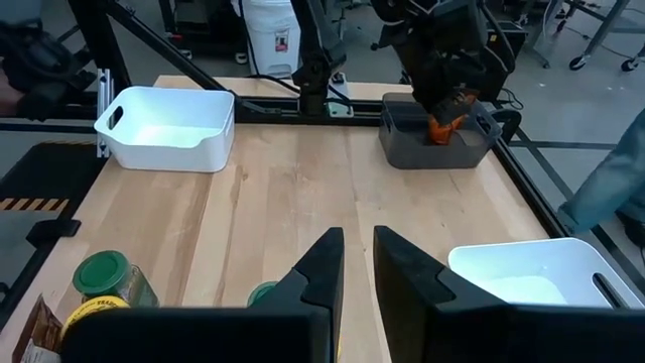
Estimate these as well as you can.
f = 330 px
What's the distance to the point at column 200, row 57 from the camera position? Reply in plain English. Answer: The distance between the lens and the point at column 200, row 57 is 256.4 cm.
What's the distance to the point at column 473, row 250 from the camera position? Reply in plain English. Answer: The distance between the lens and the point at column 473, row 250 is 38.7 cm.
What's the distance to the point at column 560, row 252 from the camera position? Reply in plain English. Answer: The distance between the lens and the point at column 560, row 252 is 41.3 cm.
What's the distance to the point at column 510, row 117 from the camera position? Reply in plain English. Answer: The distance between the lens and the point at column 510, row 117 is 69.3 cm.
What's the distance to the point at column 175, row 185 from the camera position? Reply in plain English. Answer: The distance between the lens and the point at column 175, row 185 is 52.8 cm.
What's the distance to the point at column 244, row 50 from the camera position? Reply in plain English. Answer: The distance between the lens and the point at column 244, row 50 is 260.7 cm.
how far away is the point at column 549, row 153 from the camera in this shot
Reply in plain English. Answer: The distance from the camera to the point at column 549, row 153 is 208.7 cm.
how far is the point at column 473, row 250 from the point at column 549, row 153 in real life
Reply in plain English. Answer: The straight-line distance between the point at column 549, row 153 and the point at column 473, row 250 is 214.5 cm.
